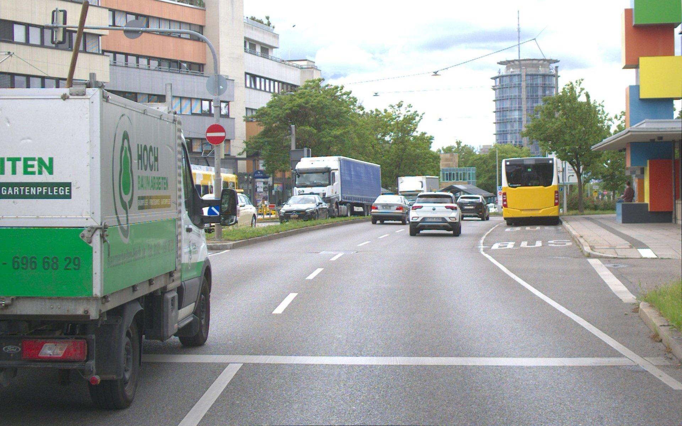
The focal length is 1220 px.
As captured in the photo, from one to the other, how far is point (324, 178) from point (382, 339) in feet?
207

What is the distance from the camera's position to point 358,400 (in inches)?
352

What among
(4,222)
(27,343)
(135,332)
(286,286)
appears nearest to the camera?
(4,222)

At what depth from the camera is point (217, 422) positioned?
8.10 m

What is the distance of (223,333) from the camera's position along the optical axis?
13101 millimetres

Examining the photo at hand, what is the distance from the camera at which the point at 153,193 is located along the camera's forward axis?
8408 mm

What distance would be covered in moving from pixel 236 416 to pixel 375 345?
158 inches

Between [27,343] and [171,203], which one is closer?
[27,343]

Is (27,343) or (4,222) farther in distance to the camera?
(27,343)

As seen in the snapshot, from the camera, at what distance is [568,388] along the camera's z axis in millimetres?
9522

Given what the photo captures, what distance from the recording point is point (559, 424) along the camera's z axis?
8154 millimetres

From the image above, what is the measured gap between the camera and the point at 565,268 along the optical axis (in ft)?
78.0

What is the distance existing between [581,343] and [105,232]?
6.55m

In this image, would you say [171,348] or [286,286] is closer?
[171,348]

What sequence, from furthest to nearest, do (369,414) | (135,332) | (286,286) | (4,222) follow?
(286,286)
(135,332)
(369,414)
(4,222)

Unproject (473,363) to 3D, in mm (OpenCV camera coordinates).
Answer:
(1202, 1370, 10834)

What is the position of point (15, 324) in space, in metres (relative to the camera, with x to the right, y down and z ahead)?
(-1.68, 0.60, 6.32)

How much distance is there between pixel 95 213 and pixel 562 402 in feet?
12.8

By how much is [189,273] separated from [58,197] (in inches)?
171

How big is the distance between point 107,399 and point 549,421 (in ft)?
9.67

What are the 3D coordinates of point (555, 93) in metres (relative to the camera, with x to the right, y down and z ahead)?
(12.97, -6.84, 73.01)

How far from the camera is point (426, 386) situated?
381 inches

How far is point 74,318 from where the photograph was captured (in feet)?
20.9
